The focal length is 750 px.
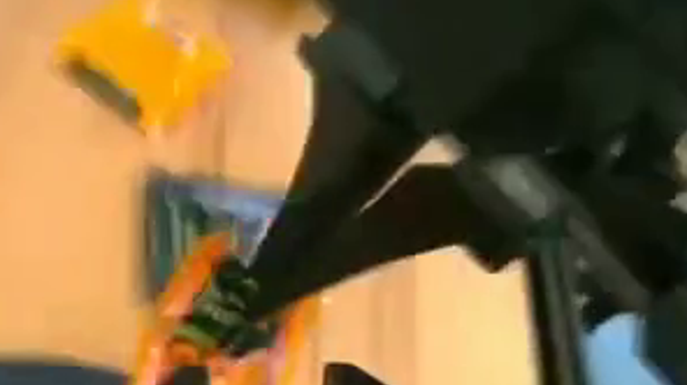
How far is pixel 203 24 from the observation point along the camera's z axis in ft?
1.249

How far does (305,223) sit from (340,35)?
0.049 m

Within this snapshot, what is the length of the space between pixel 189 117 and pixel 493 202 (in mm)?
188

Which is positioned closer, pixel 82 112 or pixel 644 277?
pixel 644 277

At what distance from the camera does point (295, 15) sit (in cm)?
42.3

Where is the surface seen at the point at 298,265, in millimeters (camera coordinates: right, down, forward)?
(-13, 20, 205)

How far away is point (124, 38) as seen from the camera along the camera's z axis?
34.7 centimetres

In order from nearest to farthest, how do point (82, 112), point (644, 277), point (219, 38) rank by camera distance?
1. point (644, 277)
2. point (82, 112)
3. point (219, 38)

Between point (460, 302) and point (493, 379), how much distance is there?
1.49 inches

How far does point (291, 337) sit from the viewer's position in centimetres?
22.0

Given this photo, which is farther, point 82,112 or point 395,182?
point 82,112

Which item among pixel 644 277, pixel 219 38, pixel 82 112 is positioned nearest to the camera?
pixel 644 277

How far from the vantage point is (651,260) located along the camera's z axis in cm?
19.1

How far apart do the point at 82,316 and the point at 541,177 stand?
0.534ft

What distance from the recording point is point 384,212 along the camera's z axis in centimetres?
20.3

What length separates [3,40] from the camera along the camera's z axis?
31.5cm

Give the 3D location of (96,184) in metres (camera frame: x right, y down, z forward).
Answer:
(-0.100, -0.004, 0.295)

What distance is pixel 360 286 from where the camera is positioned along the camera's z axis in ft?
1.092

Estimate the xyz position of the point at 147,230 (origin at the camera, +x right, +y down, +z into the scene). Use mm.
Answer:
(-79, 15, 294)

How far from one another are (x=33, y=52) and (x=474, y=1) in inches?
9.59

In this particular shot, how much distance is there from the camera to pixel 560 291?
0.393 meters

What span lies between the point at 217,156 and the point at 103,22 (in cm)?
8.6
